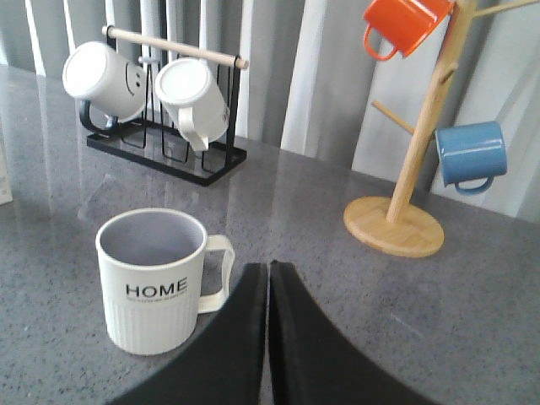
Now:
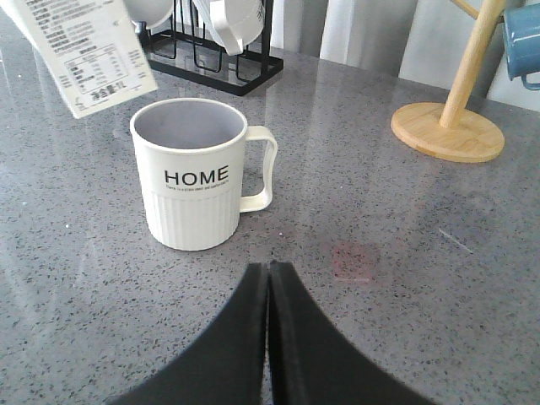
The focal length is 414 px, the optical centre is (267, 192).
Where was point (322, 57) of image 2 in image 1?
[283, 147]
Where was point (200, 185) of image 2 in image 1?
[159, 296]
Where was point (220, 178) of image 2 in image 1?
[179, 289]
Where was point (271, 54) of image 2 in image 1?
[235, 144]
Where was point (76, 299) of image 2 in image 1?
out of view
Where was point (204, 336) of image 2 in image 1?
on the gripper
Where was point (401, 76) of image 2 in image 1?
[353, 168]
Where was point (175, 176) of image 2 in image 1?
[135, 289]
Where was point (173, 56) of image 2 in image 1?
[142, 146]
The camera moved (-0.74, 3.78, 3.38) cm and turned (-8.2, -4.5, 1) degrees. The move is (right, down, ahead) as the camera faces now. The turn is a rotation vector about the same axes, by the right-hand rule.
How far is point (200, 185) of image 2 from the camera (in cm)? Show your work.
Same point in image 1: (159, 296)
Lens distortion: small
Without the rotation = (159, 296) rotated by (8.2, 4.5, -1) degrees = (197, 235)
Parallax in y = 235 - 185 = 50 px
Pixels from centre = 235 - 192 = 43 px
Depth = (focal length * move down - pixels from centre * move ahead) / parallax = (414 * 3.78 - 43 * 3.38) / 50 = (1564.92 - 145.34) / 50 = 1419.58 / 50 = 28.4 cm
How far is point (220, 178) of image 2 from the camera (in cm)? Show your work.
Same point in image 1: (179, 289)
Lens distortion: small
Without the rotation = (179, 289) rotated by (8.2, 4.5, -1) degrees = (215, 228)
Parallax in y = 228 - 178 = 50 px
Pixels from centre = 228 - 192 = 36 px
Depth = (focal length * move down - pixels from centre * move ahead) / parallax = (414 * 3.78 - 36 * 3.38) / 50 = (1564.92 - 121.68) / 50 = 1443.24 / 50 = 28.9 cm
